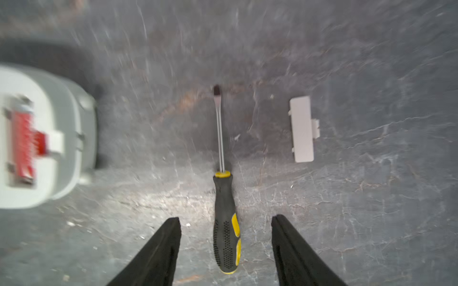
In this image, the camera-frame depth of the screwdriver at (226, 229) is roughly 14.0 centimeters.
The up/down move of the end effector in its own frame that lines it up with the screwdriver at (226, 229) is 4.1 centimeters down.
